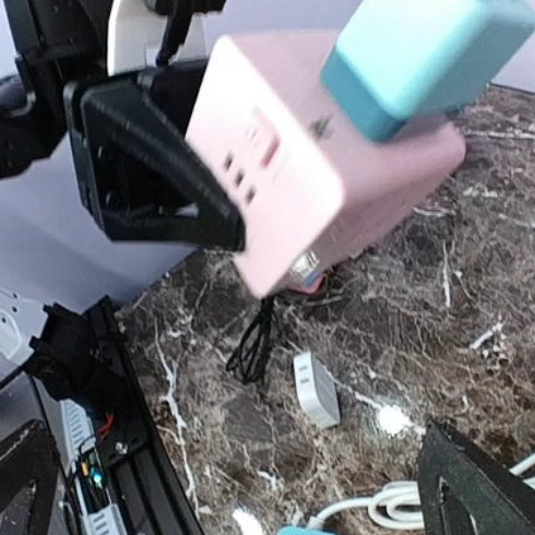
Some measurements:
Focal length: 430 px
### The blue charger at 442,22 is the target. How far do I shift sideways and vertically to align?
Right: 1.6 in; up: 3.7 in.

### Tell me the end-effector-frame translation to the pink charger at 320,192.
Right: 0.8 in; up: 2.1 in; forward: 1.3 in.

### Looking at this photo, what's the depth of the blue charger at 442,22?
About 2.9 in.

